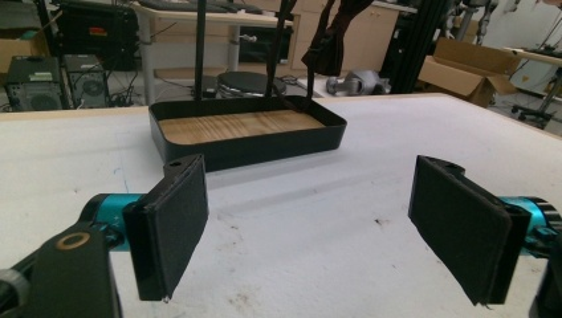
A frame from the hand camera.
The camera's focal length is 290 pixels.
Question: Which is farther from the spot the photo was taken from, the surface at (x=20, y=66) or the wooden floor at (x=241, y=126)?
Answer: surface at (x=20, y=66)

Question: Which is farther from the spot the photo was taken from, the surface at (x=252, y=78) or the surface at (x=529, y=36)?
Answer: surface at (x=529, y=36)

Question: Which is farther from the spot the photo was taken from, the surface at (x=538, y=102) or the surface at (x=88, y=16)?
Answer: surface at (x=538, y=102)

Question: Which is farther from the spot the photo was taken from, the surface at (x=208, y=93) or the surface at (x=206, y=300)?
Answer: surface at (x=208, y=93)

